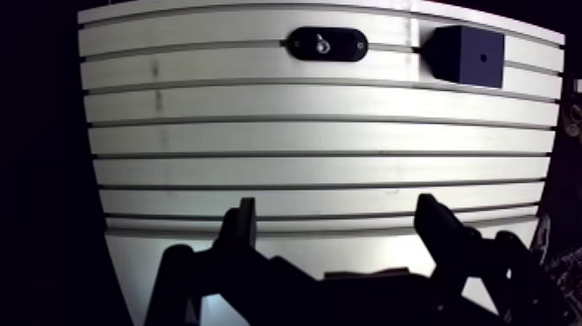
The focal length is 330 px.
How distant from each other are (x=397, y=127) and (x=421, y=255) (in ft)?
0.753

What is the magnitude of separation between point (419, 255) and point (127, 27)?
1.892 ft

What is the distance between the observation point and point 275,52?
41.4 centimetres

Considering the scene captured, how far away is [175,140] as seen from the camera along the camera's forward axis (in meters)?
0.451

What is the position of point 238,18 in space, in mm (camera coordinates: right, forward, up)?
(-51, 398, 191)

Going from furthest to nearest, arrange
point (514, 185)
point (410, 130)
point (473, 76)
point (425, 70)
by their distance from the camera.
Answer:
point (514, 185)
point (410, 130)
point (425, 70)
point (473, 76)

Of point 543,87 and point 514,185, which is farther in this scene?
point 514,185

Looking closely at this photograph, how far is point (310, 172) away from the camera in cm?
47.0

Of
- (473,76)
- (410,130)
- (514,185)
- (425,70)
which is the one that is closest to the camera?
(473,76)

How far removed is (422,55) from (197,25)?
1.012ft

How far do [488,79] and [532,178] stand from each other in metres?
0.273

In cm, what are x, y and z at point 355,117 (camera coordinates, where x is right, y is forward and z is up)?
(10.6, 44.9, 6.7)

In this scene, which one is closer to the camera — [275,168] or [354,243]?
[275,168]

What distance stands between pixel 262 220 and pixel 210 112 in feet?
0.583

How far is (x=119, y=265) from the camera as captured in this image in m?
0.507

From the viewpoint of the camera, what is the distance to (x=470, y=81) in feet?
1.174

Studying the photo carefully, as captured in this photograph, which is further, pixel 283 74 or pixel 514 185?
pixel 514 185

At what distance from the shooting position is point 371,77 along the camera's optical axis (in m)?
0.425

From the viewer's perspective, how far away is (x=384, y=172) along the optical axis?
472mm

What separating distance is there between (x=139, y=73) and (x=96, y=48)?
8.1cm

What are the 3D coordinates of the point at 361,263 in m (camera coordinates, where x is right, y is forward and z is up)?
(0.136, 0.517, -0.158)

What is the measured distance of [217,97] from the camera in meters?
0.433

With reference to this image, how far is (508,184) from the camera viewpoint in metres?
0.485
